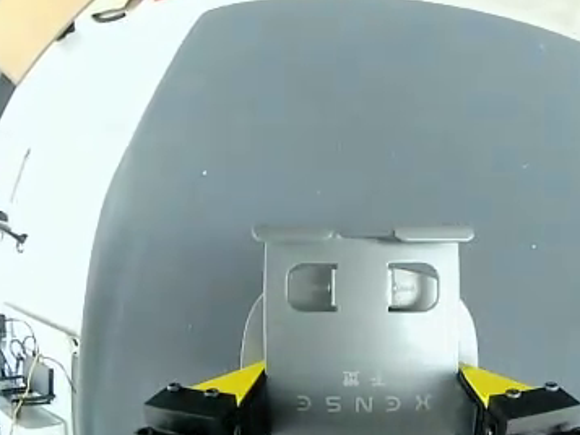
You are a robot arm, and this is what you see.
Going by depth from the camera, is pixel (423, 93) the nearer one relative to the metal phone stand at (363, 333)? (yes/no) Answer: no
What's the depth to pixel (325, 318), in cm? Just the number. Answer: 9.5
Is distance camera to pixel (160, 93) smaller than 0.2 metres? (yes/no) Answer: no
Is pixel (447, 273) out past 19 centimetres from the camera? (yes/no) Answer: no
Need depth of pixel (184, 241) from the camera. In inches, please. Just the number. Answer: 10.6
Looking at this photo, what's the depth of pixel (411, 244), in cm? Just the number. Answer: 9.5
